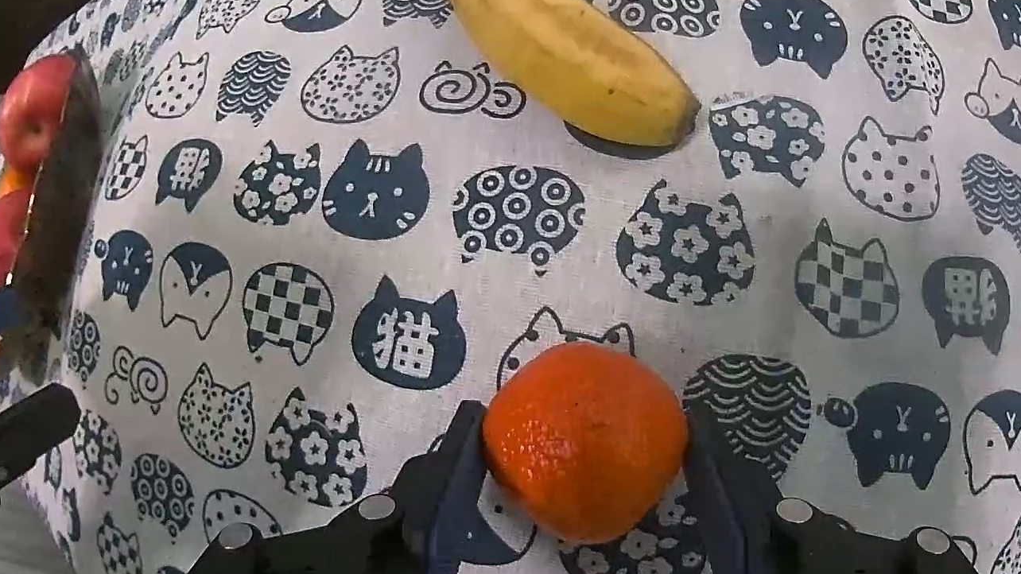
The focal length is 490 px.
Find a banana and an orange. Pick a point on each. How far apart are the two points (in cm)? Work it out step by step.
Banana: at (530, 25), depth ≈ 12.6 cm
Orange: at (584, 434), depth ≈ 9.5 cm
Difference in the image plane ≈ 10.6 cm
Depth difference = 12.6 - 9.5 = 3.1 cm
Total distance = sqrt(difference in the image plane^2 + depth difference^2) = sqrt(10.6^2 + 3.1^2) = 11.0 cm
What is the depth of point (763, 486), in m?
0.083
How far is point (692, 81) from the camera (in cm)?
14.8
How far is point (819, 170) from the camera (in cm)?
14.2
